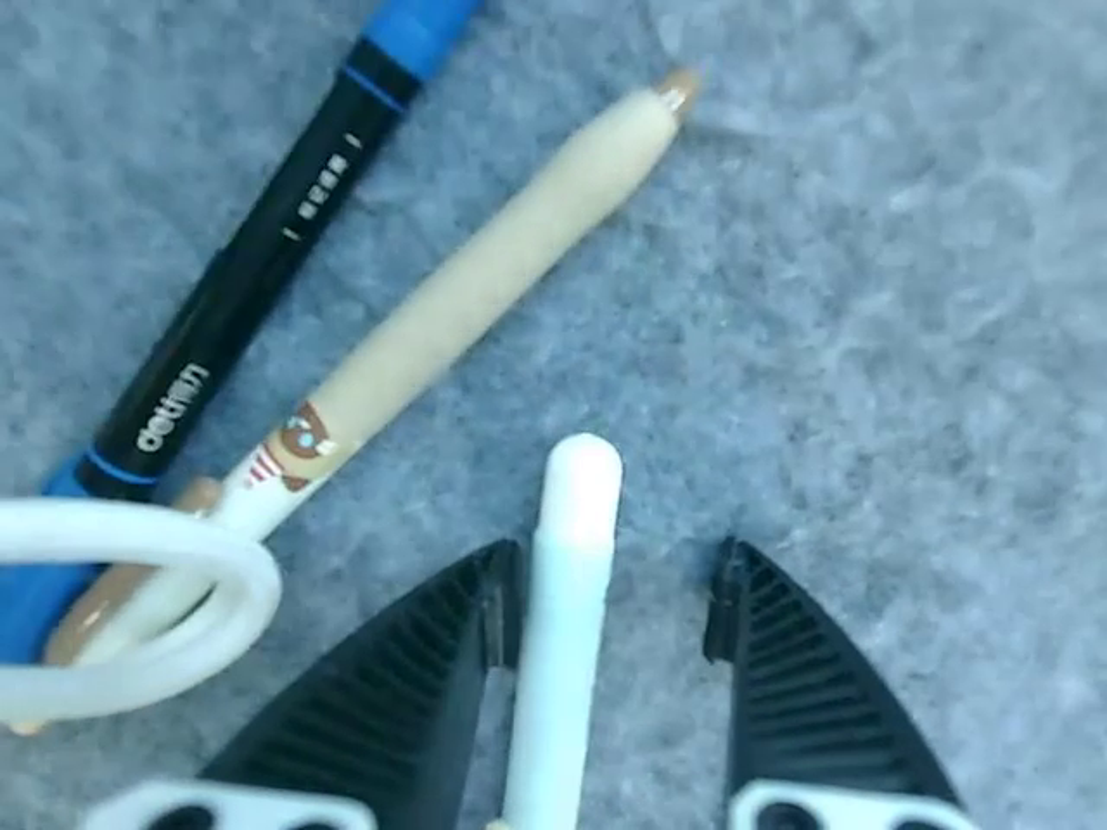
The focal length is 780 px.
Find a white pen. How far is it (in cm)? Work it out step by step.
Location: (578, 517)
Edges: (524, 628), (601, 637)
Apparent size = √((601 - 524)² + (637 - 628)²) = 78 px
True size ≈ 1.2 cm
Distance from the camera = focal length · true size / apparent size = 780 · 1.2 / 78 = 12.0 cm
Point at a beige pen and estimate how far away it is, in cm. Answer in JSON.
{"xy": [139, 597], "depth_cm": 11.8}
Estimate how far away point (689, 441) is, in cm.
11.7
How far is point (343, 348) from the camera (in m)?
0.117
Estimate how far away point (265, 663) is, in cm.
12.8
